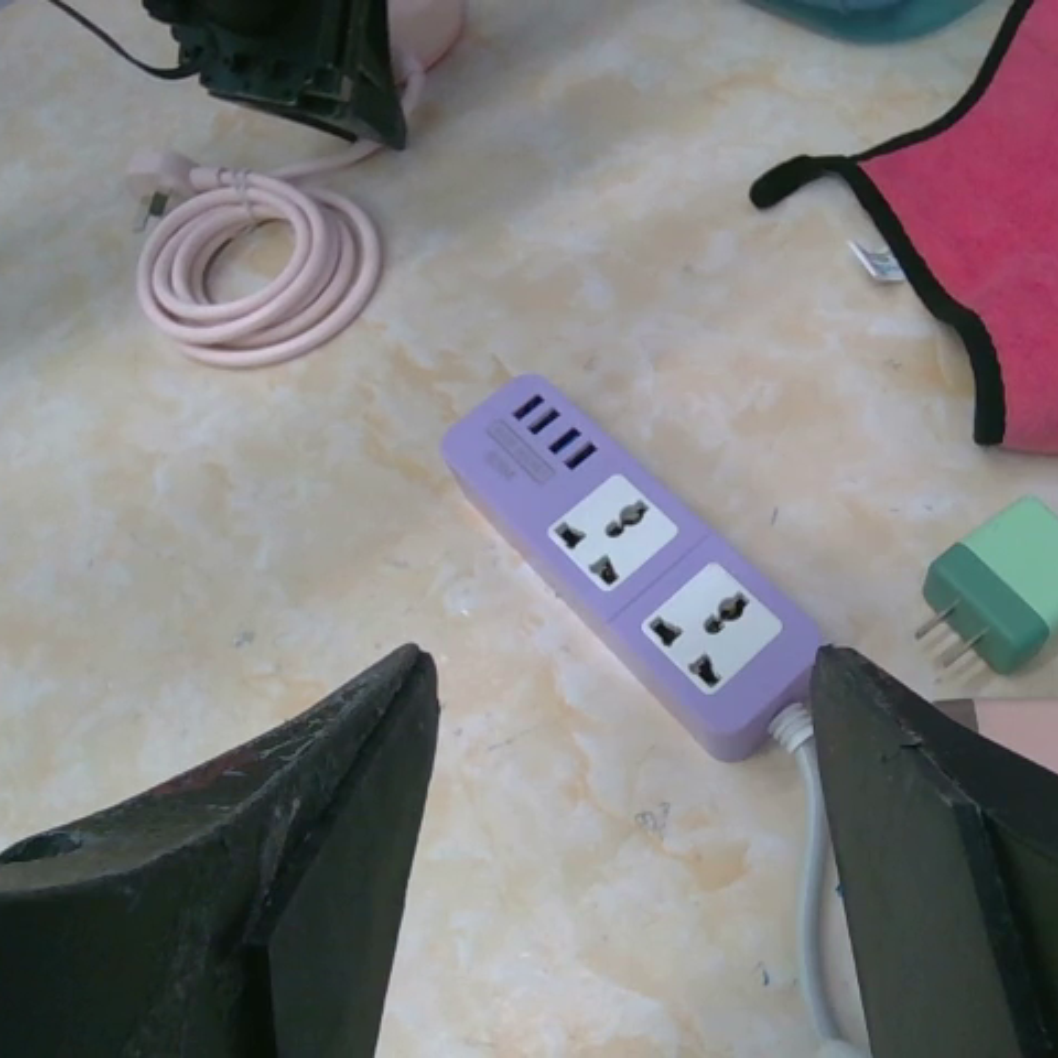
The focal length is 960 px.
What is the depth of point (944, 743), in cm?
10.2
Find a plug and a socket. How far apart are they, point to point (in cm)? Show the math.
Plug: pixel (1021, 574), depth ≈ 30.4 cm
Socket: pixel (624, 552), depth ≈ 32.3 cm
Offset in the image plane ≈ 12.8 cm
Depth offset = 32.3 − 30.4 = 1.9 cm
Distance = √(offset in the image plane² + depth offset²) = √(12.8² + 1.9²) = 12.9 cm
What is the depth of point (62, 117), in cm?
53.3
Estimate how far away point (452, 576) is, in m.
0.362
